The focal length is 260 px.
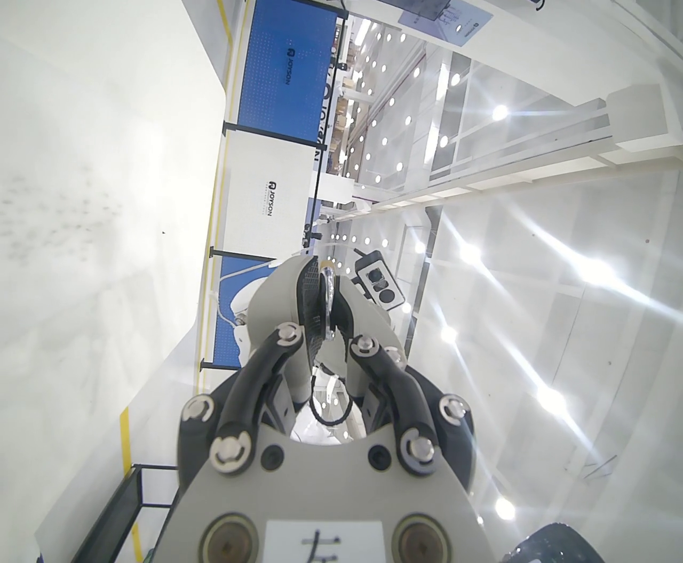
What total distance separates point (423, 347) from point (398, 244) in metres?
3.868

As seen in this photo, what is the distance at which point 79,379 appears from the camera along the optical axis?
0.890 ft

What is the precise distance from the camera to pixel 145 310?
413mm

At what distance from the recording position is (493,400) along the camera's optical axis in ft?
21.519

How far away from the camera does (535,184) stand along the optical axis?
6642 millimetres

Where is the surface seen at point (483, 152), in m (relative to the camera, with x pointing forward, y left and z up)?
(7.043, -4.305, 3.696)

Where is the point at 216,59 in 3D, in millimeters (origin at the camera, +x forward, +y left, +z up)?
(2210, 1054, 2034)

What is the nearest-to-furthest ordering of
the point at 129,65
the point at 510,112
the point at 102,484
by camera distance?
the point at 129,65
the point at 102,484
the point at 510,112

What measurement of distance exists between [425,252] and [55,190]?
30.859ft

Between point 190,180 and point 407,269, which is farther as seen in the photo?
point 407,269

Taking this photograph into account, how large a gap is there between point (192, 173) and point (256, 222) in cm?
285.3

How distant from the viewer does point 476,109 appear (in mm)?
7016

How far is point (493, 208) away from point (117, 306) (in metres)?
9.089

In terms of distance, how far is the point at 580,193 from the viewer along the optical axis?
588.1 cm

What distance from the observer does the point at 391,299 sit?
303 mm

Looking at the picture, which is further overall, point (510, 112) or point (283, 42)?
point (510, 112)

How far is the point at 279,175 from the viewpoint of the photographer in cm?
310.6

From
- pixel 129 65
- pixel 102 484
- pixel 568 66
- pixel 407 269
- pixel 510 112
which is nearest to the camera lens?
pixel 129 65

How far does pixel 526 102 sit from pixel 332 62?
6.029 meters

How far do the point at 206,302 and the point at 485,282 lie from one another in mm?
7439

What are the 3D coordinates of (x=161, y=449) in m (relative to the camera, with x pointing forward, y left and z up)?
(2.595, 1.813, -1.779)

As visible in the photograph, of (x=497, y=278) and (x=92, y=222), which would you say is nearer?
(x=92, y=222)

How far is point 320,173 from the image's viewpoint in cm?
313.6
